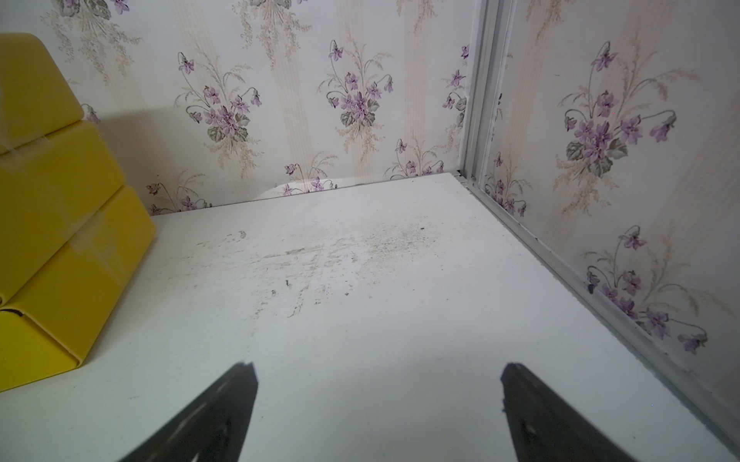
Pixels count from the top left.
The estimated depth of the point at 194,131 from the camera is 42.5cm.
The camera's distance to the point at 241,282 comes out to 29.3cm.
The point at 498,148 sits 46.2cm from the camera.
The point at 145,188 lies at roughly 45.0cm from the camera.
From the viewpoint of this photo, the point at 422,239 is 33.9cm away.
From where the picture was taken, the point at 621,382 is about 19.5cm away.
